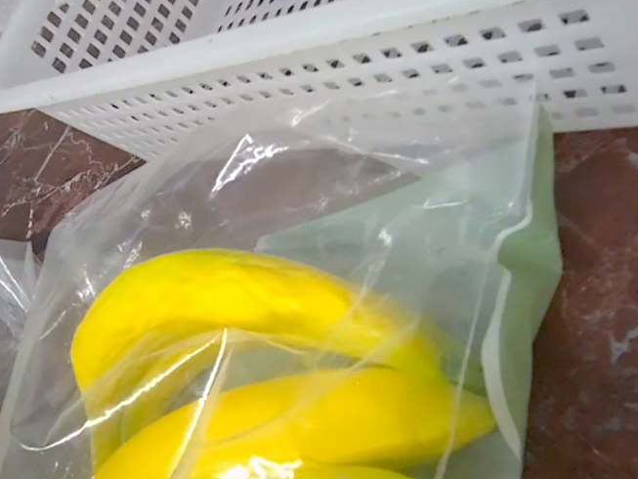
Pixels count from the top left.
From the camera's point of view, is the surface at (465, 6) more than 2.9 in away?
Yep
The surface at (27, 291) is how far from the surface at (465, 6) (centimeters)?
26.7
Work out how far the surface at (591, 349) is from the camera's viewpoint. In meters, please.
0.229
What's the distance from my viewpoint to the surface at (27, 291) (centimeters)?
34.2
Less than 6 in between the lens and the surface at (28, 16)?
Nope
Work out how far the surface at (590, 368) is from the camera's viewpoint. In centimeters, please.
22.6
